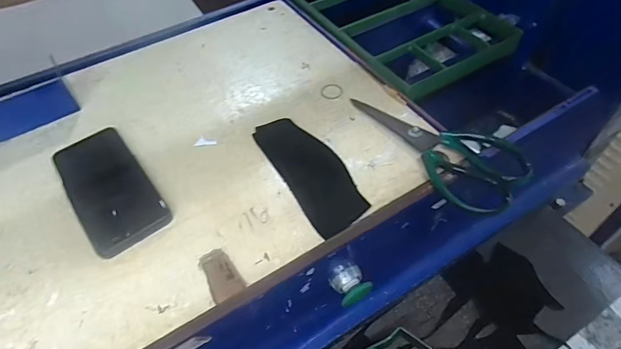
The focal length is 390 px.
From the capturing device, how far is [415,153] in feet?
1.42

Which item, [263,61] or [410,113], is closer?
[410,113]

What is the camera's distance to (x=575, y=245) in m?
0.69

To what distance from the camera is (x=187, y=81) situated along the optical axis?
52.8 cm

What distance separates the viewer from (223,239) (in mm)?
381

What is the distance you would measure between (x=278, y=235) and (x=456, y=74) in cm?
36.3

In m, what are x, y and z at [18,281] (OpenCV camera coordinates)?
(-0.269, 0.099, 0.361)

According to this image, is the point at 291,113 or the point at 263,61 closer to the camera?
the point at 291,113

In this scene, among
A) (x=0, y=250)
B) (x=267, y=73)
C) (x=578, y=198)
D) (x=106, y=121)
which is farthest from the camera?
(x=578, y=198)

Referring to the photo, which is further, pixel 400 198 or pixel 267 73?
pixel 267 73

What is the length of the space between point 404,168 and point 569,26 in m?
0.39

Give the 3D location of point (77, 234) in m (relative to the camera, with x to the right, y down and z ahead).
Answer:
(-0.230, 0.060, 0.387)

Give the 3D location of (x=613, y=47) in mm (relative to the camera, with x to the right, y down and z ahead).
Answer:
(422, -177, 546)

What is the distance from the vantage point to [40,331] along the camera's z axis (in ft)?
1.09

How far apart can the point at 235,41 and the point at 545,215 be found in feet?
2.04

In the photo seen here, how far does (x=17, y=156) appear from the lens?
456mm

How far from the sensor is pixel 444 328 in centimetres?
59.8

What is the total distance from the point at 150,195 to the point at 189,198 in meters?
0.04

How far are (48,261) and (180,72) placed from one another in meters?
0.29

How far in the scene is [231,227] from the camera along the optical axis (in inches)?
15.33

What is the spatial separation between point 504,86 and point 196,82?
53.0 cm

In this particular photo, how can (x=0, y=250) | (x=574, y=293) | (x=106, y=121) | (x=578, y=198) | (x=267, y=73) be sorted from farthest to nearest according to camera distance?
(x=578, y=198), (x=574, y=293), (x=267, y=73), (x=106, y=121), (x=0, y=250)

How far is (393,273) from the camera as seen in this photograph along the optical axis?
1.720ft
